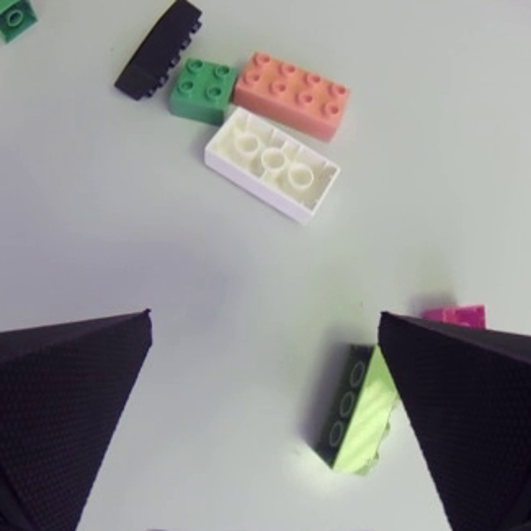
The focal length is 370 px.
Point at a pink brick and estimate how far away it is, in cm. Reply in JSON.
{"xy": [293, 97], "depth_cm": 20.1}
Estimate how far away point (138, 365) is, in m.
0.10
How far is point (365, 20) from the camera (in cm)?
25.7
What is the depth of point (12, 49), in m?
0.20
